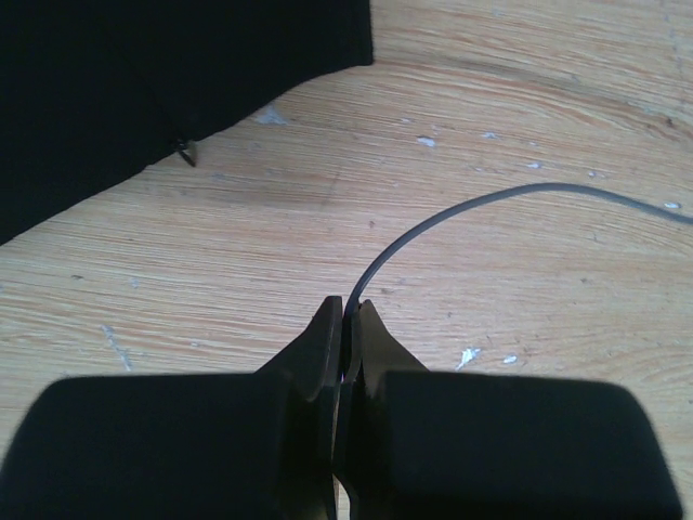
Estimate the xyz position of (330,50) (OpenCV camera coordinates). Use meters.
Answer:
(-0.006, -0.075, 0.149)

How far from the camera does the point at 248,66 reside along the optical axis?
147 millimetres

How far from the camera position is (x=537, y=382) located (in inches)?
1.33

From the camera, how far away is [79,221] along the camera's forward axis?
175 millimetres

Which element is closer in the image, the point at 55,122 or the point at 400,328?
the point at 55,122

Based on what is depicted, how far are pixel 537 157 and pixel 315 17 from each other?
0.376 feet

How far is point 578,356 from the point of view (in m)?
0.233

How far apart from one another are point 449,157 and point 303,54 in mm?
76

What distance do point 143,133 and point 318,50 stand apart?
0.232 feet

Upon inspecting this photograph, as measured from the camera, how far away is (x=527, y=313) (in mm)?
219

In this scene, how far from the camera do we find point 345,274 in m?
0.198

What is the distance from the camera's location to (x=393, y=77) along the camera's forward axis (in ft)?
0.566

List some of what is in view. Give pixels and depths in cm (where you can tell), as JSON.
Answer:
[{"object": "single thin black wire", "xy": [531, 187]}, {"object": "black cloth", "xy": [131, 88], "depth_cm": 14.2}]

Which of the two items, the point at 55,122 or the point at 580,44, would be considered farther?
the point at 580,44

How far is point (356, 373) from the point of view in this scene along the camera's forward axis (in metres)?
0.082

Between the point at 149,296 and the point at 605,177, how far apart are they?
0.219m

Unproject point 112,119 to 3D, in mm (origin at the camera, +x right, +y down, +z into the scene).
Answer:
(-83, -50, 148)

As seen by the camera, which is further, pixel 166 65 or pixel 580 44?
pixel 580 44
